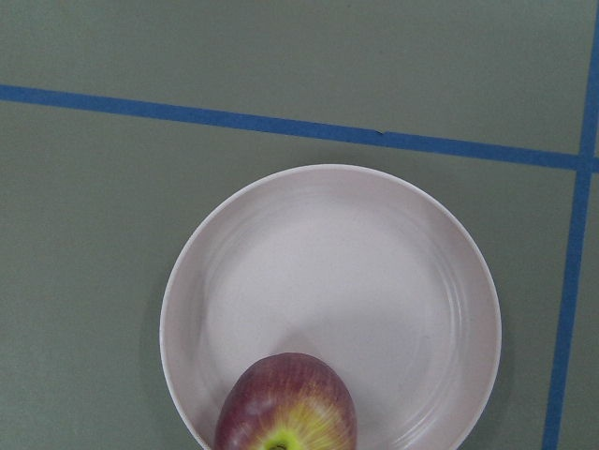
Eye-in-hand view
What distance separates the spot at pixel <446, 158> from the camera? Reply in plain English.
Along the camera's viewing axis, the spot at pixel <446, 158> is 11.0 in out.
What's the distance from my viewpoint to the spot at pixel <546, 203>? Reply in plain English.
The z-distance from the camera to the spot at pixel <546, 203> is 11.0 in.
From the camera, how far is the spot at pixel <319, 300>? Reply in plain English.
Looking through the camera, the spot at pixel <319, 300> is about 10.9 in away.
